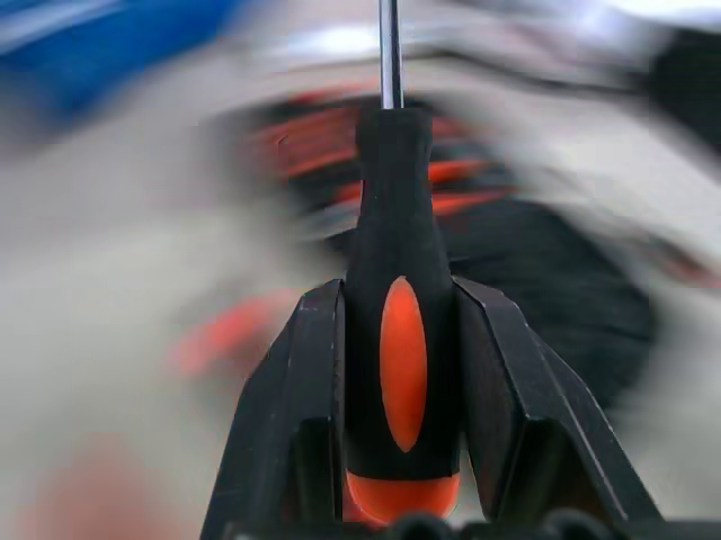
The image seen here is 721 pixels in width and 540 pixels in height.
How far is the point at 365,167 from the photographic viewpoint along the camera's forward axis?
94mm

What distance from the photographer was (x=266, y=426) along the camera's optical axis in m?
0.060

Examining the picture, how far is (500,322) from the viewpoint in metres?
0.073

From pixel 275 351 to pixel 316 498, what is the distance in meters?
0.023

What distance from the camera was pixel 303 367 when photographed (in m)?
0.065

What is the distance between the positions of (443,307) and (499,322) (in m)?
0.013

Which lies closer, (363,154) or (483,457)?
(483,457)

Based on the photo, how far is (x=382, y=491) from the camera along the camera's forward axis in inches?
3.19

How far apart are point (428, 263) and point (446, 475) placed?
0.040 m

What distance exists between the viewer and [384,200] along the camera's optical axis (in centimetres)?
8.9

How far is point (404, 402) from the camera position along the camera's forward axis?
77 mm

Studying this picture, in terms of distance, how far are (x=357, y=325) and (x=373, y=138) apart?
41 millimetres

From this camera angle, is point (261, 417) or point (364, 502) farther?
point (364, 502)

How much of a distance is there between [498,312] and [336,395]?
0.107ft

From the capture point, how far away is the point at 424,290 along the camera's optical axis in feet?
0.272

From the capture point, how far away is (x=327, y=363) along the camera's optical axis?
0.212 ft

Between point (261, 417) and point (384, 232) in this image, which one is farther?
point (384, 232)

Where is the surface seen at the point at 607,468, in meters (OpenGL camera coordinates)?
(0.032, -0.025, -0.056)

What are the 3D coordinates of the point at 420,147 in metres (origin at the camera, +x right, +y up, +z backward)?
(0.013, 0.027, -0.095)

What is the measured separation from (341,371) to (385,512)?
32 mm

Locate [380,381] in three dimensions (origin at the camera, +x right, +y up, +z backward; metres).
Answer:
(0.004, -0.019, -0.078)
